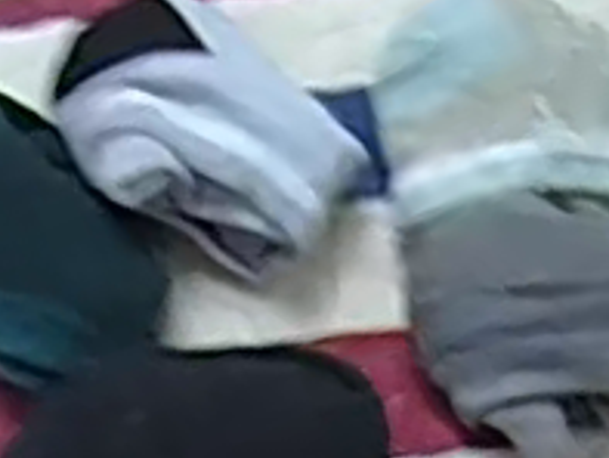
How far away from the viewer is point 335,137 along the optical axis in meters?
0.46

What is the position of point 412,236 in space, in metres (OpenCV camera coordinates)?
(0.029, 0.002, 0.474)

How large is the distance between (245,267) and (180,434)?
7.1 centimetres

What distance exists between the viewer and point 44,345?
0.44 meters

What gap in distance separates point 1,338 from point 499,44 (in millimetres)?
158

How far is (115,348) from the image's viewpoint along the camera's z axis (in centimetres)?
43.7

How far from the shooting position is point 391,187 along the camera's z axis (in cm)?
48.0

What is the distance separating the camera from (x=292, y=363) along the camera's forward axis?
1.394 ft

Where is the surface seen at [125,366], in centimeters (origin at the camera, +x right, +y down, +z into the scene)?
(-4.4, 3.4, 43.0)

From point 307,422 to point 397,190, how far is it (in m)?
0.08

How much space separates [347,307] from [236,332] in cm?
3.1

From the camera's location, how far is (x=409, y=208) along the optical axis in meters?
0.47

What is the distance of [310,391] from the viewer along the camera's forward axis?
426 millimetres

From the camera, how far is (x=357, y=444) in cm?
43.6

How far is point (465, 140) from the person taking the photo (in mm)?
478

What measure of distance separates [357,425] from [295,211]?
5.9 centimetres

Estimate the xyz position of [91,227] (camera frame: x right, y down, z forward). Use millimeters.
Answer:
(-55, 0, 453)

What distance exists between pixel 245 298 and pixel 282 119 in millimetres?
51
